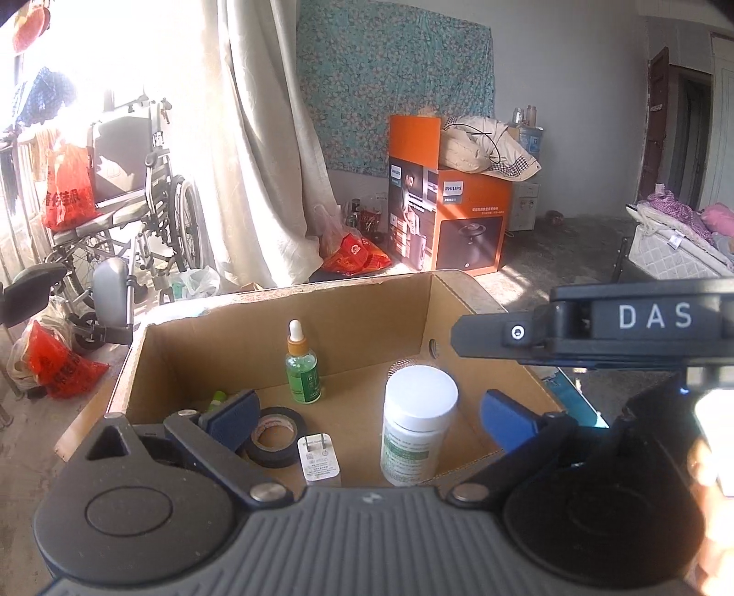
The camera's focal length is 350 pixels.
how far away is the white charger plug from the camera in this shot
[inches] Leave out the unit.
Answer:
10.4
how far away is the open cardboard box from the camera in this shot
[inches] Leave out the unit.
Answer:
14.4
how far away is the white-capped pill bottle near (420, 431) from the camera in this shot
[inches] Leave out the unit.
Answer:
9.6
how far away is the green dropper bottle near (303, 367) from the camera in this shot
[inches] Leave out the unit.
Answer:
13.8
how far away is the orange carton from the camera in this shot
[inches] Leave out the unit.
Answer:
55.6
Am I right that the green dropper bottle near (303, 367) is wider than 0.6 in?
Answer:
Yes.
